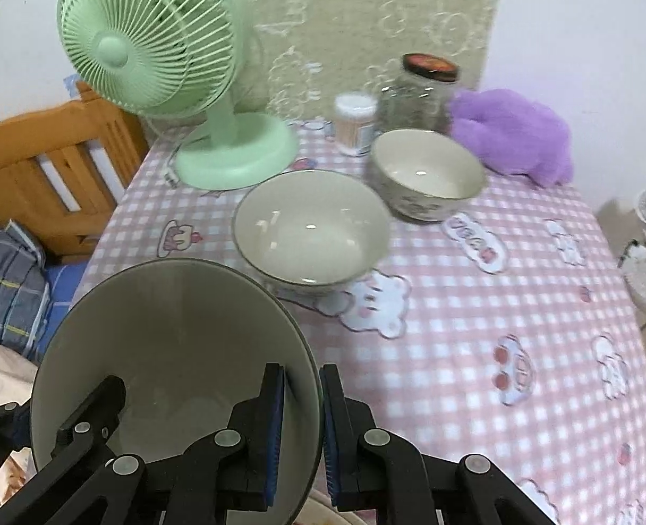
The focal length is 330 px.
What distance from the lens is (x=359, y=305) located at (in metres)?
0.293

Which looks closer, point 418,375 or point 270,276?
point 270,276

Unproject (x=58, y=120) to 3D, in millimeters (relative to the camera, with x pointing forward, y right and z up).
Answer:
(403, -462, 272)

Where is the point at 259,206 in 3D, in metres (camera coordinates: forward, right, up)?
(0.279, -0.054, 0.049)

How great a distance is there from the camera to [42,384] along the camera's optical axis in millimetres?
93

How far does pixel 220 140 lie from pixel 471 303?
0.356 meters

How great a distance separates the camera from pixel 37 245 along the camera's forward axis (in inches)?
25.21

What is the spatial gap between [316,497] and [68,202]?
31.28 inches

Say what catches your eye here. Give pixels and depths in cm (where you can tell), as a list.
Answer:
- glass jar (417, 92)
- pink-checked table (486, 331): 27.9 cm
- cotton-swab tub (354, 121): 38.2 cm
- green desk fan (147, 34): 18.4 cm
- purple plush (513, 140): 38.5 cm
- large grey-green bowl (174, 331): 13.6 cm

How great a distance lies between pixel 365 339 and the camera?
273 mm

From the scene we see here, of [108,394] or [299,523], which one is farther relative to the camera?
[299,523]

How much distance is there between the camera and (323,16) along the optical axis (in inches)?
13.88

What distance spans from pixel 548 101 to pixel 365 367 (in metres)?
0.526

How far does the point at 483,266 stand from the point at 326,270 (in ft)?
0.565

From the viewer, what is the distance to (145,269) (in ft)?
0.401

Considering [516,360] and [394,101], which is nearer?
[516,360]

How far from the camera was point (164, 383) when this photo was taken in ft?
0.459

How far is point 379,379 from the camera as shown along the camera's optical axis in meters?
0.252
